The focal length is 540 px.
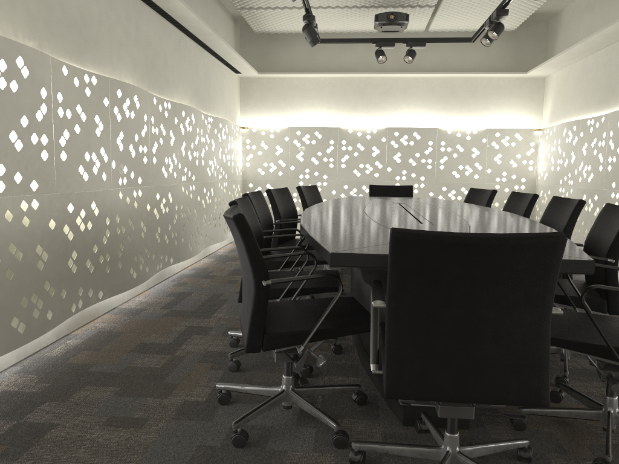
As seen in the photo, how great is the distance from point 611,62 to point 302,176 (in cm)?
354

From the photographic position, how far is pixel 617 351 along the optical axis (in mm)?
1603

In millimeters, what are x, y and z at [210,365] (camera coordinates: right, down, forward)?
(-448, 608, 2432)

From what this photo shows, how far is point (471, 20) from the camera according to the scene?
5.71m

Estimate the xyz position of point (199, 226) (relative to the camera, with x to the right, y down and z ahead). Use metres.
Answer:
(-1.02, -0.05, 4.96)

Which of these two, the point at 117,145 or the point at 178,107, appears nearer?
the point at 117,145

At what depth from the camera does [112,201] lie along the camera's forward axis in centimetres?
320

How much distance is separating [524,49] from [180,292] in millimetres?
5039

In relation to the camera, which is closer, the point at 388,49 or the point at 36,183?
the point at 36,183

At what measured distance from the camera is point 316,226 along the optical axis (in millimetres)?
2230

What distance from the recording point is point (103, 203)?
3.07m

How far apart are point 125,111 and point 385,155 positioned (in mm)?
3818

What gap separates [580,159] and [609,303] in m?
3.36

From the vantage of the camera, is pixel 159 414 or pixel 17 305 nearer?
pixel 159 414

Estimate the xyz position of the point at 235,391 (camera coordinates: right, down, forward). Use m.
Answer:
(-0.28, 0.60, 2.01)

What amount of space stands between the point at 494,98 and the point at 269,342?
5.67m

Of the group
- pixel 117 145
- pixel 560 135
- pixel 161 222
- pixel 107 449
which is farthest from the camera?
pixel 560 135

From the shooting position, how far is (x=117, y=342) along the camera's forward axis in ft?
8.96

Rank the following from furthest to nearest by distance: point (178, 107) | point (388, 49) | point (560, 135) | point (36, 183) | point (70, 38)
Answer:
1. point (388, 49)
2. point (560, 135)
3. point (178, 107)
4. point (70, 38)
5. point (36, 183)

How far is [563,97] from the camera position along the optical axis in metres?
5.82

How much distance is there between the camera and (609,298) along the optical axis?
2224 mm

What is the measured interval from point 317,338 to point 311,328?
0.13 ft

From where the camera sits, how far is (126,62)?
3.49m
